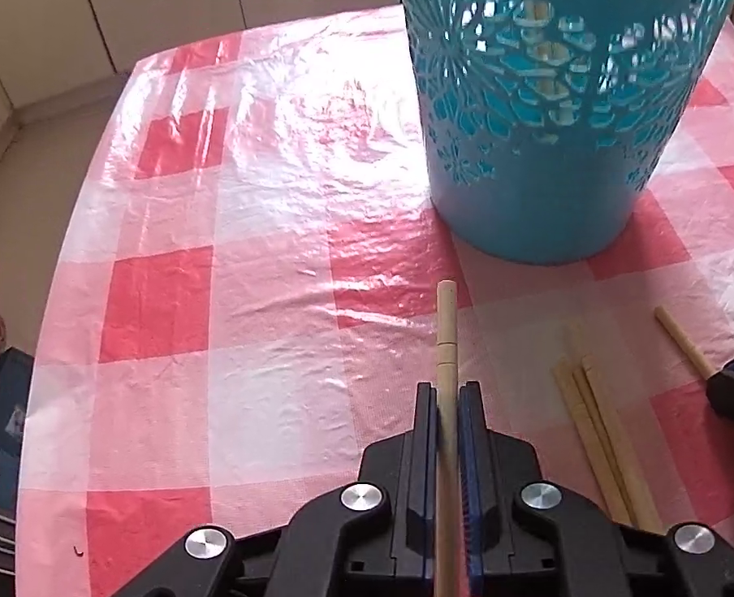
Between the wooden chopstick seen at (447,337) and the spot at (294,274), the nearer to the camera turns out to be the wooden chopstick seen at (447,337).
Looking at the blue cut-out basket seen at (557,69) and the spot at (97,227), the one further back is the spot at (97,227).
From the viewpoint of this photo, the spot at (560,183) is 160 mm away.
